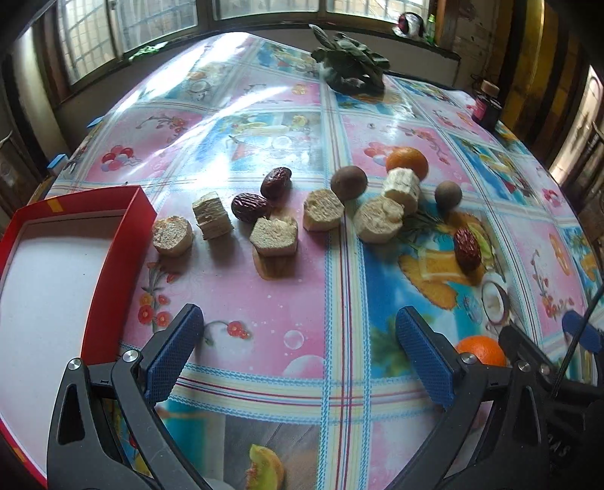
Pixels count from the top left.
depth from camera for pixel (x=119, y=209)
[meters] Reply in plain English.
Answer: The z-distance from the camera to pixel (x=119, y=209) is 0.140 meters.
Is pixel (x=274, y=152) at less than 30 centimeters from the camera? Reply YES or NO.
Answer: YES
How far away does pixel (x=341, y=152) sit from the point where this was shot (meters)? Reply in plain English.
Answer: From the lens, pixel (x=341, y=152) is about 0.195 meters away.
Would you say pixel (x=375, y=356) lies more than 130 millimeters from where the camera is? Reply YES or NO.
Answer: NO
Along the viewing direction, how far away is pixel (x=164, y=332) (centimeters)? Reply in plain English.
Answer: Pixel (x=164, y=332) appears at a camera distance of 8.1 centimeters.
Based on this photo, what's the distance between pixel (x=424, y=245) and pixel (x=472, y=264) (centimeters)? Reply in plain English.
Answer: A string stretched from pixel (x=424, y=245) to pixel (x=472, y=264) would measure 3.7 centimeters.
